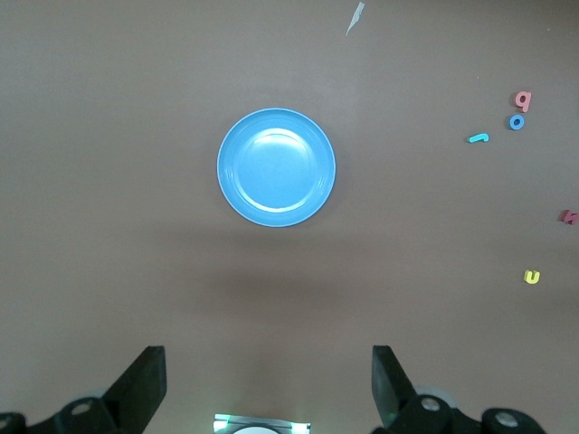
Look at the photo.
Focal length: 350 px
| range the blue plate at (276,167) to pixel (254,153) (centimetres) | 4.4 |
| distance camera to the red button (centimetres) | Red button not found |
